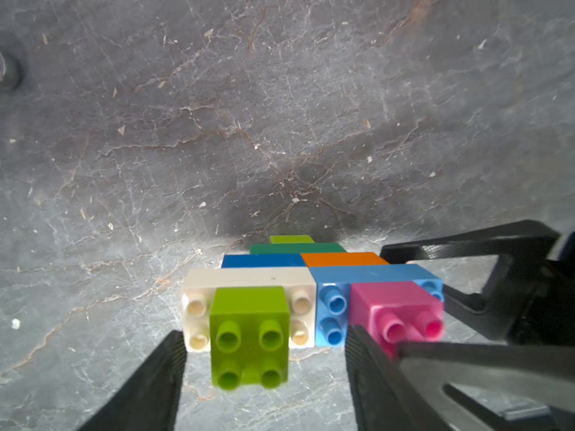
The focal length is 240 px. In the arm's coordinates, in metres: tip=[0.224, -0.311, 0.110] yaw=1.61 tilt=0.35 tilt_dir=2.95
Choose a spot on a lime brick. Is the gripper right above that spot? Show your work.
Lime brick: at (249, 311)
Spot straight below the gripper: (262, 345)
Error right in the picture ≈ -0.005 m
Error up in the picture ≈ 0.013 m
Picture right, in the arm's axes = (cos(yaw), sin(yaw)) = (cos(1.61), sin(1.61)) = (-0.039, 0.999)
Picture up, in the arm's axes = (-sin(yaw), cos(yaw)) = (-0.999, -0.039)
Move = error right · picture right + error up · picture up = -0.005 · (-0.039, 0.999) + 0.013 · (-0.999, -0.039) = (-0.013, -0.006) m
Target = tip + move = (0.224, -0.311) + (-0.013, -0.006) = (0.211, -0.317) m
Length of the move = √((-0.013)² + (-0.006)²) = 0.014 m
Lined up (within 0.02 m)? 0.014 < 0.02, so yes
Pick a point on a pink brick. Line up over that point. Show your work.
Pink brick: at (396, 310)
Spot straight below the gripper: (262, 345)
Error right in the picture ≈ 0.056 m
Error up in the picture ≈ 0.010 m
Picture right, in the arm's axes = (cos(yaw), sin(yaw)) = (cos(1.61), sin(1.61)) = (-0.039, 0.999)
Picture up, in the arm's axes = (-sin(yaw), cos(yaw)) = (-0.999, -0.039)
Move = error right · picture right + error up · picture up = 0.056 · (-0.039, 0.999) + 0.010 · (-0.999, -0.039) = (-0.012, 0.056) m
Target = tip + move = (0.224, -0.311) + (-0.012, 0.056) = (0.212, -0.255) m
Length of the move = √((-0.012)² + 0.056²) = 0.057 m
Already lined up (within 0.02 m)? 0.057 ≥ 0.02, so no
